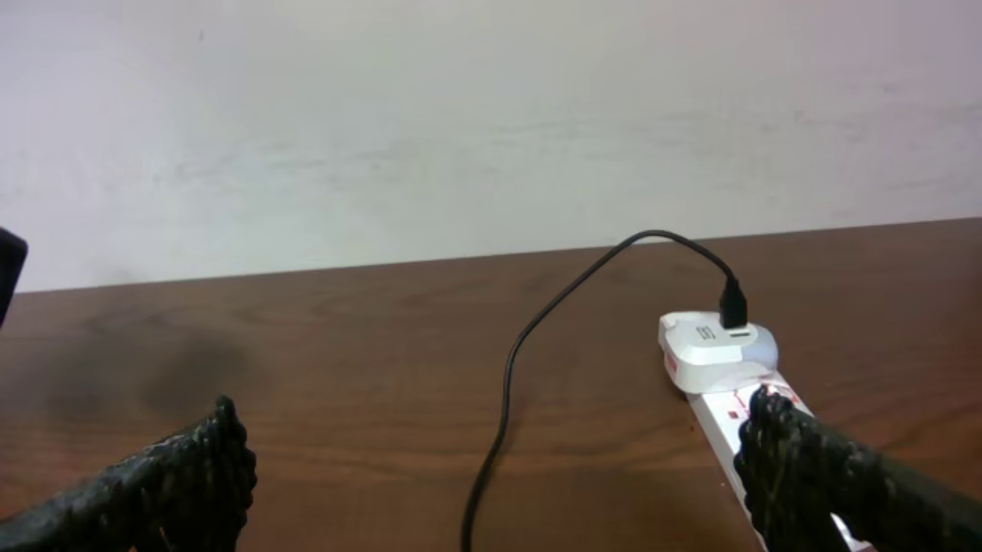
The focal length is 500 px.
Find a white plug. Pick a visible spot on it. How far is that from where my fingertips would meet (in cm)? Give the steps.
Where the fingertips would meet: pixel (485, 456), depth ≈ 9.5 cm
White plug: pixel (721, 359), depth ≈ 32.6 cm
Ahead = object depth - fingertip depth = 32.6 - 9.5 = 23.1 cm
Right of the fingertips ≈ 15.5 cm
Down from the fingertips ≈ 2.2 cm
Straight-line distance = √(ahead² + right² + down²) = √(23.1² + 15.5² + 2.2²) = 27.9 cm
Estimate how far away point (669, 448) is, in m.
0.330
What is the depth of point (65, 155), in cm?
59.3
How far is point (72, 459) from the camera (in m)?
0.383
